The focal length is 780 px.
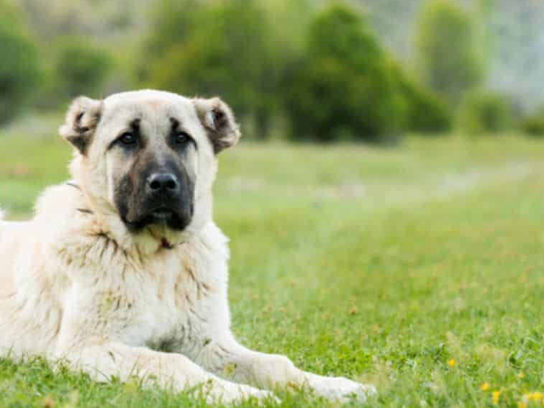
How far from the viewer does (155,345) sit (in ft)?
17.8

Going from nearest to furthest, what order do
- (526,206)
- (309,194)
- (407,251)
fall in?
(407,251) < (526,206) < (309,194)

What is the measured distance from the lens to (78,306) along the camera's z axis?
528 centimetres

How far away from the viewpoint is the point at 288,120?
50.1m

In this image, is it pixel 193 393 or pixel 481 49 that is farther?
pixel 481 49

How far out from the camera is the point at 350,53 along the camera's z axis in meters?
49.7

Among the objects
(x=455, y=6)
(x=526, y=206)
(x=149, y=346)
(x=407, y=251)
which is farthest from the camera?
(x=455, y=6)

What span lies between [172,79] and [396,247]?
120 ft

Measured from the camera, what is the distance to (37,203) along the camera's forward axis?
6340 mm

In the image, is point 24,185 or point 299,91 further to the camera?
point 299,91

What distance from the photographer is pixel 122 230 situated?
554 cm

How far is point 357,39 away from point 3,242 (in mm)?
45371

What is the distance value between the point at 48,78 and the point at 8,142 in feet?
78.4

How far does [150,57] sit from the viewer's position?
4991 centimetres

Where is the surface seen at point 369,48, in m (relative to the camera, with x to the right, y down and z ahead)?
(6.16, -9.93, 50.02)

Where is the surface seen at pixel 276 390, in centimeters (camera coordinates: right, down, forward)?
(2, 111, 469)

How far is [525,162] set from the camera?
3948 cm

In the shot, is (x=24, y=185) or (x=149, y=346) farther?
(x=24, y=185)

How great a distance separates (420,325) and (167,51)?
4475 cm

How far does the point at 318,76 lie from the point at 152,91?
1716 inches

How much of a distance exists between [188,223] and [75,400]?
193 cm

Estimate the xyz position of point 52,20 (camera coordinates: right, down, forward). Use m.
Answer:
(-20.81, -17.40, 71.36)

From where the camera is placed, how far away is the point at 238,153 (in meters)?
32.0
